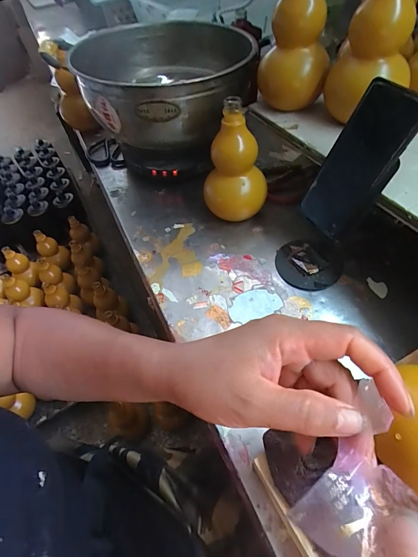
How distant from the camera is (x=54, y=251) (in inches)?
43.43

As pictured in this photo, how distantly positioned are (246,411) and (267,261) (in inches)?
12.57

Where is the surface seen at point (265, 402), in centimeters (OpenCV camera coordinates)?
(2.9, 6.5, 16.7)

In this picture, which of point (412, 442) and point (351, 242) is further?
point (351, 242)

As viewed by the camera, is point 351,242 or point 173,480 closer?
point 173,480

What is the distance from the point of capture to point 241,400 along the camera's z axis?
171 millimetres

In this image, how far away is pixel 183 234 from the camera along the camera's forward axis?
526 millimetres

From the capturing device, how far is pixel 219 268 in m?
0.468

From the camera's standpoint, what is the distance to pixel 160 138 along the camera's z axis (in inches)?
21.15

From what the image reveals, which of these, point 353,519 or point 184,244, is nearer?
point 353,519

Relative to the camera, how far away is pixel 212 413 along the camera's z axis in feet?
0.582

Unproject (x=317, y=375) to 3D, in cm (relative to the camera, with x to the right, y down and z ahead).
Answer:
(6.3, 5.7, 18.7)

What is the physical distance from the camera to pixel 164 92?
1.473 feet

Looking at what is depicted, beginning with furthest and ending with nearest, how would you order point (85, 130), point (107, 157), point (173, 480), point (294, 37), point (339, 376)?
point (85, 130) → point (107, 157) → point (294, 37) → point (173, 480) → point (339, 376)

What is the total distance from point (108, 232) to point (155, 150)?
943 mm

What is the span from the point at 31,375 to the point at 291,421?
23.5cm

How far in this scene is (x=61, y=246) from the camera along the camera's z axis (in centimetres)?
113.5

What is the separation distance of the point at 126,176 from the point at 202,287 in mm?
331

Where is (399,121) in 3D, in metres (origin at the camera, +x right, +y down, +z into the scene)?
(0.191, -0.158, 0.323)

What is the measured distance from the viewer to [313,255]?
0.464 metres

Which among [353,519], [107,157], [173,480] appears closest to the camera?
[353,519]

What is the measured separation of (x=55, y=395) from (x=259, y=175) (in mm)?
402

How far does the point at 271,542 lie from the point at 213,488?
0.112 meters
